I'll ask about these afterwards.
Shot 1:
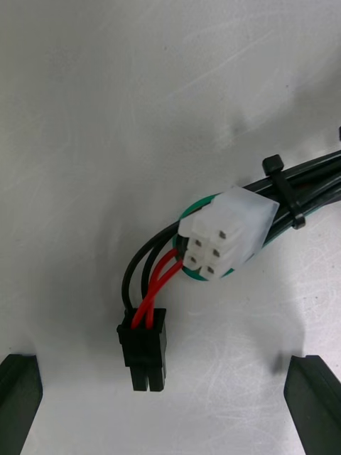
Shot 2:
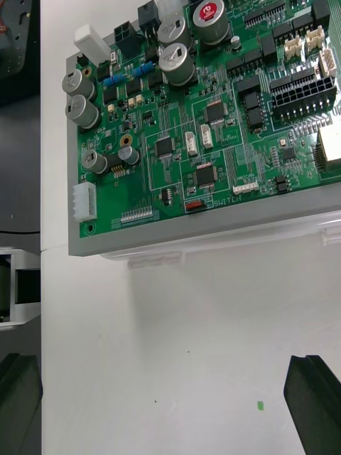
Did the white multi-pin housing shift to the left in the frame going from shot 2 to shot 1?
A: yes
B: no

B

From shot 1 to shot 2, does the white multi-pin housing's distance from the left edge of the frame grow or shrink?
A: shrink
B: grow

A

